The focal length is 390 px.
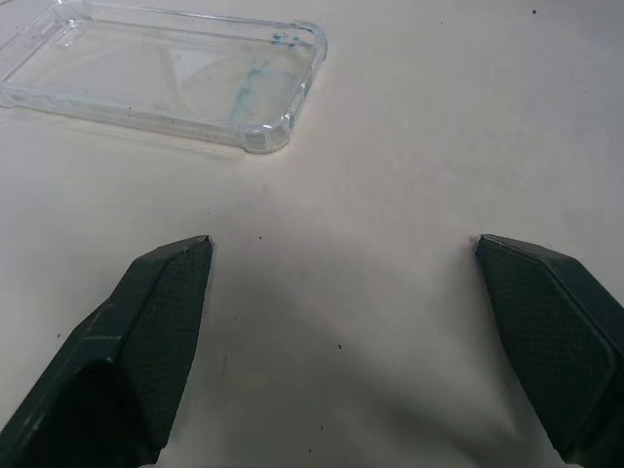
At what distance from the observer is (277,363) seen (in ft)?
0.297

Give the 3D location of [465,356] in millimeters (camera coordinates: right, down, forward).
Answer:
(36, 28, 89)

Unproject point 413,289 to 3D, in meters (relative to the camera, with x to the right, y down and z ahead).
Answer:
(0.026, 0.014, 0.099)

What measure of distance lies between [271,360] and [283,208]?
4.4 centimetres

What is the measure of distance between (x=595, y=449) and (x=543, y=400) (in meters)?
0.010

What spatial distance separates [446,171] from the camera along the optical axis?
0.118 metres

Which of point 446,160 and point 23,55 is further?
point 23,55

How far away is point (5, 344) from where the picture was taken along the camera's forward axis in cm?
9.5

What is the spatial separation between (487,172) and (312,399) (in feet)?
0.273

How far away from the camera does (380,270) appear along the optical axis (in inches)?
4.00

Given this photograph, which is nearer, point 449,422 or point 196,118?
point 449,422

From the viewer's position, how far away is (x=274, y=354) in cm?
9.2

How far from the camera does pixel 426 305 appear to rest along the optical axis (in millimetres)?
96

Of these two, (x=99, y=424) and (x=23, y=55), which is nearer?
(x=99, y=424)

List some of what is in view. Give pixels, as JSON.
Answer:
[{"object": "case", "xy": [165, 67]}]

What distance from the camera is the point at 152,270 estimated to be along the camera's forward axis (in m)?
0.070

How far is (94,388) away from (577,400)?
7.6 cm

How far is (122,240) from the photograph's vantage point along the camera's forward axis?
0.363ft
